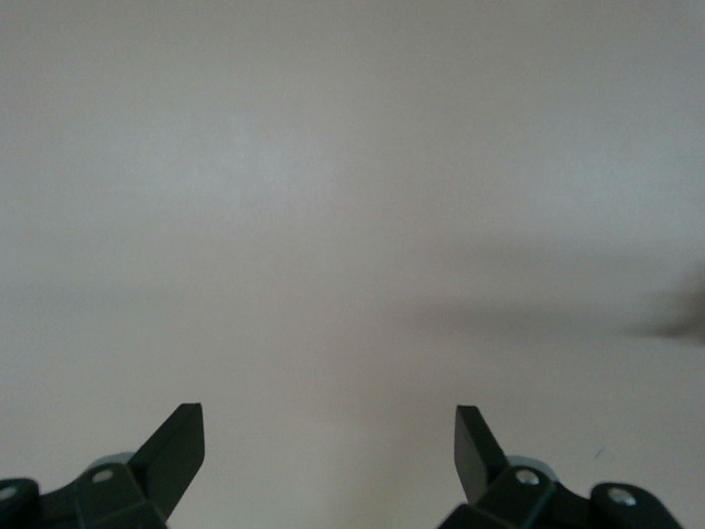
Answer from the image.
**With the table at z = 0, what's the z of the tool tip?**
roughly 43.5 cm

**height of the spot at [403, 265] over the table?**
roughly 0.0 cm

